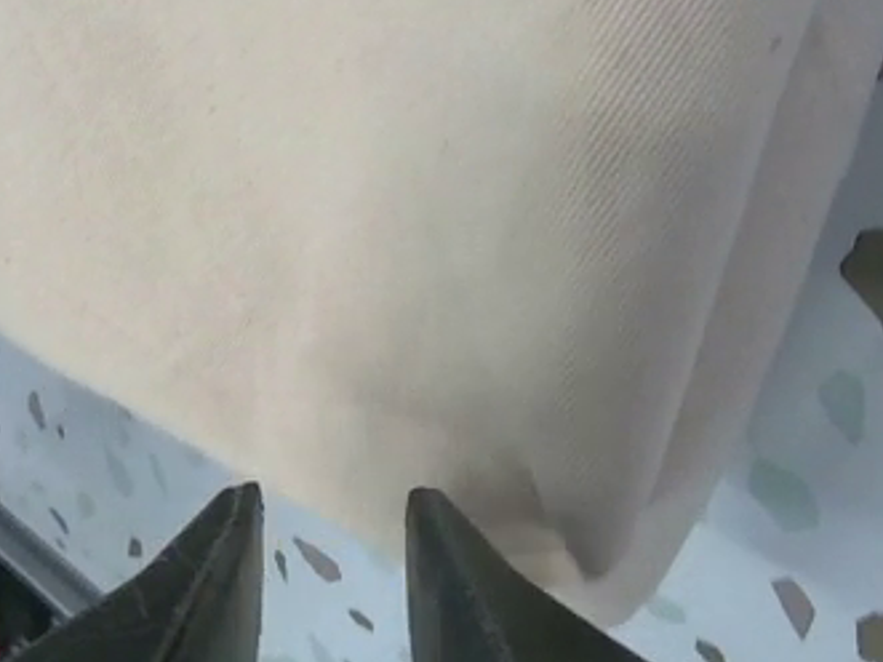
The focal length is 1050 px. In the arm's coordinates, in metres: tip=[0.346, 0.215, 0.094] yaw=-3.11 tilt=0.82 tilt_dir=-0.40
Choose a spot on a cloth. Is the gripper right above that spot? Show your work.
Cloth: pixel (369, 94)
Where the gripper would land: (411, 460)
Offset right in the picture: about -0.012 m
Offset up in the picture: about 0.052 m
Picture right, in the arm's axes = (cos(yaw), sin(yaw)) = (cos(-3.11), sin(-3.11)) = (-1.000, -0.032)
Picture up, in the arm's axes = (-sin(yaw), cos(yaw)) = (0.032, -1.000)
Move = offset right * picture right + offset up * picture up = -0.012 * (-1.000, -0.032) + 0.052 * (0.032, -1.000) = (0.014, -0.052) m
Goal = tip + move = (0.346, 0.215) + (0.014, -0.052) = (0.360, 0.163) m
Distance to move = sqrt(0.014^2 + (-0.052)^2) = 0.054 m
Lined up (within 0.02 m)? 0.054 >= 0.02, so no
